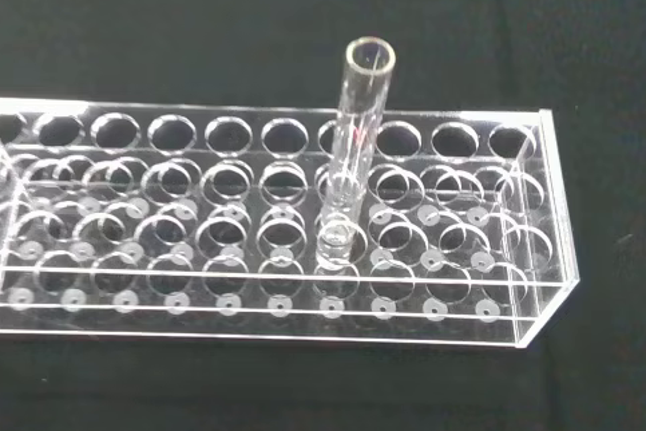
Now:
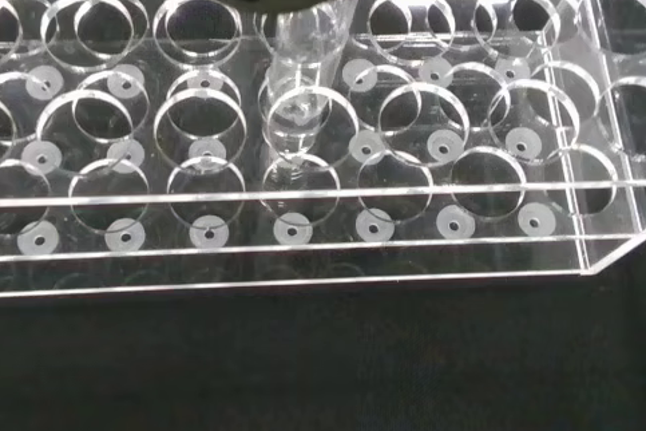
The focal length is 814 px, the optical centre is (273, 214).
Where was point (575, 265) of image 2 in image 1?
[512, 340]
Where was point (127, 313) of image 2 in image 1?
[228, 351]
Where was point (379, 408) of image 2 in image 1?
[380, 420]
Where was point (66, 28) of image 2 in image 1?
[208, 182]
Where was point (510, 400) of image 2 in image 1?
[464, 422]
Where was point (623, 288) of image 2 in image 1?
[543, 357]
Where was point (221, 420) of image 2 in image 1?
[282, 420]
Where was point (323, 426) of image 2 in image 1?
[345, 428]
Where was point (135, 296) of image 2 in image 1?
[233, 341]
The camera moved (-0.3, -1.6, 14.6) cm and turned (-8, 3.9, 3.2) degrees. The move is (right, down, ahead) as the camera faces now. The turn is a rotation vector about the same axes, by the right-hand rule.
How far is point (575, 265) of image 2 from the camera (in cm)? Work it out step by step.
Match in image 1: (512, 340)
Lens distortion: small
With the camera's turn undone = (512, 340) rotated by (8, -3.9, -3.2) degrees = (454, 213)
Parallax in x = 454 - 575 = -121 px
Pixels from centre = 454 - 273 = 181 px
Depth = (focal length * move right - pixels from centre * move ahead) / parallax = (814 * (-0.3) - 181 * 14.6) / (-121) = (-244.2 - 2642.6) / (-121) = -2886.8 / (-121) = 23.9 cm
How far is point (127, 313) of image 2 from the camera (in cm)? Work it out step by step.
Match in image 1: (228, 351)
Lens distortion: small
With the camera's turn undone = (228, 351) rotated by (8, -3.9, -3.2) degrees = (178, 240)
Parallax in y = 240 - 313 = -73 px
Pixels from centre = 240 - 214 = 26 px
Depth = (focal length * move down - pixels from centre * move ahead) / parallax = (814 * (-1.6) - 26 * 14.6) / (-73) = (-1302.4 - 379.6) / (-73) = -1682 / (-73) = 23.0 cm
